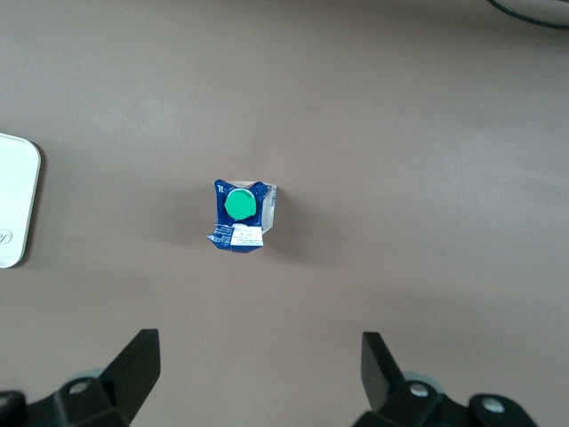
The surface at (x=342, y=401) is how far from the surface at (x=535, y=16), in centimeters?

Roughly 70.7 centimeters in a straight line.

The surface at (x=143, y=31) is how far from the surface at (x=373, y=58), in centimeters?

Roughly 37.3 centimeters in a straight line.

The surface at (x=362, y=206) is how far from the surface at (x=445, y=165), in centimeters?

Roughly 15.2 centimeters in a straight line.

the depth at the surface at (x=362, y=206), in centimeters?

It's about 57.0 centimeters away.

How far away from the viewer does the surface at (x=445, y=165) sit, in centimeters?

Estimated at 56.2 centimeters.

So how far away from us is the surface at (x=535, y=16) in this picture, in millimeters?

It's 539 millimeters away.

